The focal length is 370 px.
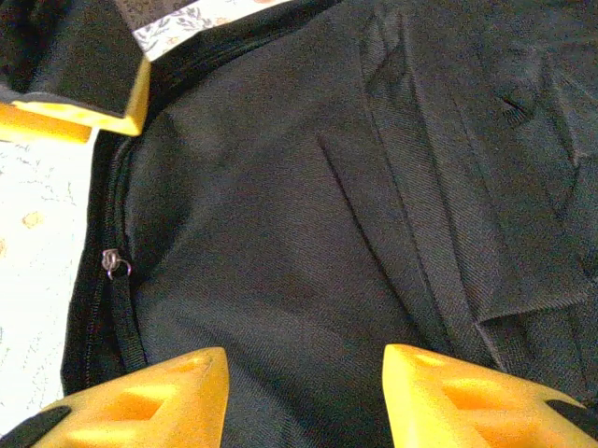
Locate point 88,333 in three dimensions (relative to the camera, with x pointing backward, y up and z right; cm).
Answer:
(-17.2, -5.2, -10.2)

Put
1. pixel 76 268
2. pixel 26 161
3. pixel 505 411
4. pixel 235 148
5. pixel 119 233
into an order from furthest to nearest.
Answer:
pixel 26 161 → pixel 76 268 → pixel 235 148 → pixel 119 233 → pixel 505 411

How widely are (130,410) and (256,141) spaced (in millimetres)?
169

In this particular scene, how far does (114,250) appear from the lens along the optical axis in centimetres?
19.1

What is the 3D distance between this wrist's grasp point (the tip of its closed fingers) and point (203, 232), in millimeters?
124

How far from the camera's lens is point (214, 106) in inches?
8.76

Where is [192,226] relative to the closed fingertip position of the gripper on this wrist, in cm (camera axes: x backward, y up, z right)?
(-10.9, 3.4, -6.2)

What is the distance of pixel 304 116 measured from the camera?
220 millimetres

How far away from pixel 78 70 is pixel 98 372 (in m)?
0.133

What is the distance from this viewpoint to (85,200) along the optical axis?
316mm

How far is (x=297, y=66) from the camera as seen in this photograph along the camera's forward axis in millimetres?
232

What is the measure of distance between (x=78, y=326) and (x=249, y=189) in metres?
0.108

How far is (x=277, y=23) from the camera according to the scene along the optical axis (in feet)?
0.799

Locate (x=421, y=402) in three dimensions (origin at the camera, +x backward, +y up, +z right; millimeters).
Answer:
(-66, -33, 22)

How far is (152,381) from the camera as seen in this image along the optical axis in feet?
0.236

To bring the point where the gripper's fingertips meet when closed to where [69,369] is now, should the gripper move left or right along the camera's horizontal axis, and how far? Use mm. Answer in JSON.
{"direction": "left", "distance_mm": 105}

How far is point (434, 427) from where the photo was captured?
61 millimetres

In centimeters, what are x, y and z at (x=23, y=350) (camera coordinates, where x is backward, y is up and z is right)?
(-25.6, -9.0, -19.8)

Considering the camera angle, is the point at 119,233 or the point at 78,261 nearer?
the point at 119,233

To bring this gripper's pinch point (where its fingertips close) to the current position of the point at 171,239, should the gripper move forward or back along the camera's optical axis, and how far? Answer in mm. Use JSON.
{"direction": "forward", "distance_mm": 108}

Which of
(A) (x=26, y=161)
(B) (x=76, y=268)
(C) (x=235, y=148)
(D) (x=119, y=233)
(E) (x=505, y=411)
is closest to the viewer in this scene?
(E) (x=505, y=411)

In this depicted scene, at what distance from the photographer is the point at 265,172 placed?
0.690 feet

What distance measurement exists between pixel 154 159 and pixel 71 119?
0.195 ft

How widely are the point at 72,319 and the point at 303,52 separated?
201 mm

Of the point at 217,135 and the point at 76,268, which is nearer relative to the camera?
the point at 217,135

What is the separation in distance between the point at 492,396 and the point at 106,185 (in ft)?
0.661

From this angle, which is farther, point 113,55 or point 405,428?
point 113,55
